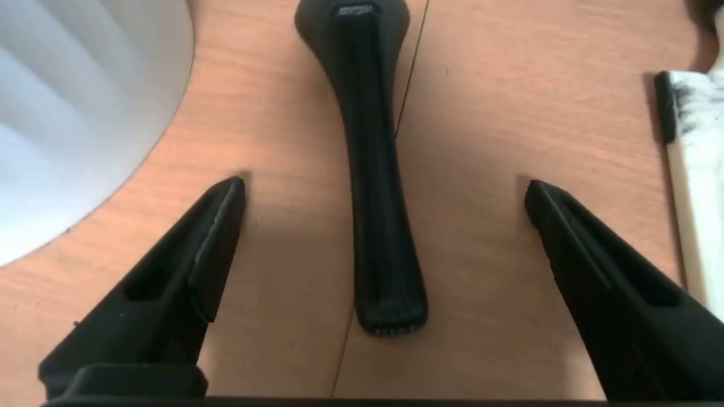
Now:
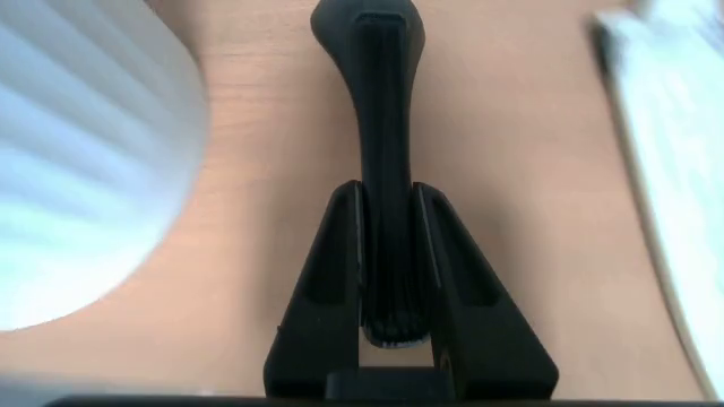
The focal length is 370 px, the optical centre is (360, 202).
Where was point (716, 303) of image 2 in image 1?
out of view
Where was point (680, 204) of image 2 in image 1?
out of view
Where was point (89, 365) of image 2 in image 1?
out of view
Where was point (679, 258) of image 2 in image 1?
out of view
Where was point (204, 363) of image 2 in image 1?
out of view
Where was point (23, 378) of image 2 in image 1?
out of view
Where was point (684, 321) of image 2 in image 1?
out of view
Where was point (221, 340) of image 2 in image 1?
hidden
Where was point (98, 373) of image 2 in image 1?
out of view
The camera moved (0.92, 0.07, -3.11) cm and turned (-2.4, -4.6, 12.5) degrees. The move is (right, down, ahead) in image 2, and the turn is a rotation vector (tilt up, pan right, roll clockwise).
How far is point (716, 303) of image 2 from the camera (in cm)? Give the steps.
In image 1: out of view, so can't triangulate
Depth by eye ≈ 12.7 cm
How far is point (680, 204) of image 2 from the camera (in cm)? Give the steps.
In image 1: out of view, so can't triangulate
Depth by eye ≈ 13.6 cm
